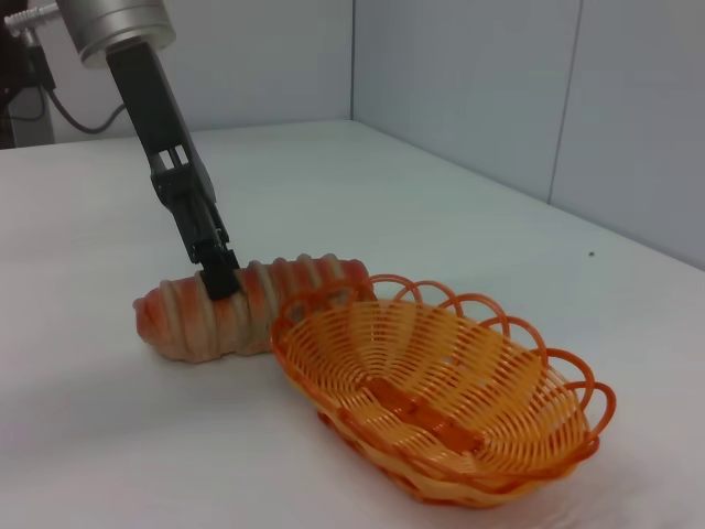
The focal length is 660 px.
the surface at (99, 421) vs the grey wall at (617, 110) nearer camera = the surface at (99, 421)
